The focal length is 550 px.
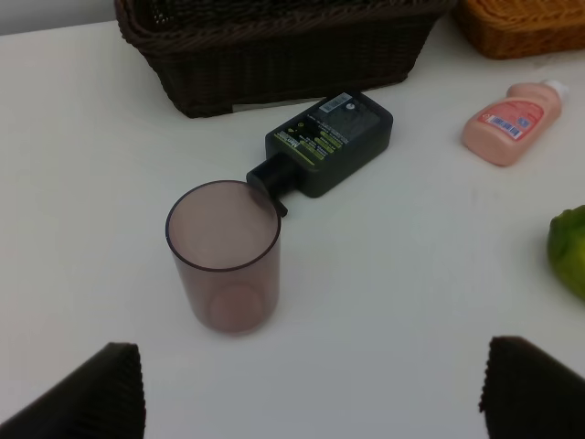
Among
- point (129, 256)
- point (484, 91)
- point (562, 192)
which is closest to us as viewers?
point (129, 256)

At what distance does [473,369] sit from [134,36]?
0.356 metres

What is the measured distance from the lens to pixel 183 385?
37.1 centimetres

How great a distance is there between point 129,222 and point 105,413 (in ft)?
1.216

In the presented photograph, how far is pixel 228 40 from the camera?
45.2 cm

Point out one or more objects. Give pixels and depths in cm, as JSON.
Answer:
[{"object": "cup", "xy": [224, 255], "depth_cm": 39.1}]

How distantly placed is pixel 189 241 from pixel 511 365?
274 millimetres

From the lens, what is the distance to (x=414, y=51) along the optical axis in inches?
20.91

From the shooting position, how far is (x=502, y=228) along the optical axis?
0.455 meters

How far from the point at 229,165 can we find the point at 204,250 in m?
0.138

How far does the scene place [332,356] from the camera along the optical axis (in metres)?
0.385

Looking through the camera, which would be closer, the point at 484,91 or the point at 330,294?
the point at 330,294

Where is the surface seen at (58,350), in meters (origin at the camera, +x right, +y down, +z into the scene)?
(-0.165, 0.088, 0.386)

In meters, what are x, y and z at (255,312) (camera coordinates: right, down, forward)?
(-0.028, 0.059, 0.372)

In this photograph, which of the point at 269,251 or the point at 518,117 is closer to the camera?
the point at 269,251

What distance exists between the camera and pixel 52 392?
0.317 ft

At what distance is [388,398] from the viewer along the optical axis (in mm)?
366

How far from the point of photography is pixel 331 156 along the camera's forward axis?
44.9cm
